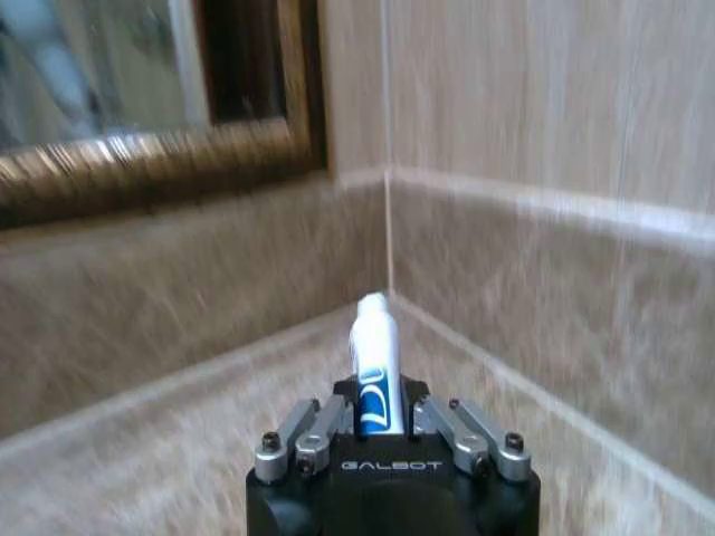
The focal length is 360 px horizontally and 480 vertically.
Q: How far away does the spot at pixel (674, 458) sit from the point where this was shot? Report lengths in meters.
A: 0.224 meters
Q: Is the spot at pixel (600, 87) nearer the camera than the spot at pixel (143, 434) is? Yes or no?
A: yes
Q: Order the spot at pixel (617, 210) and the spot at pixel (266, 155) by distance to the camera: which is closest?
A: the spot at pixel (617, 210)
Q: If I'm looking through this camera, how far away is the spot at pixel (629, 36)? Report lengths in meters.
A: 0.223 meters
Q: Say the depth of the spot at pixel (611, 153). Report lengths in meters.
A: 0.242 meters
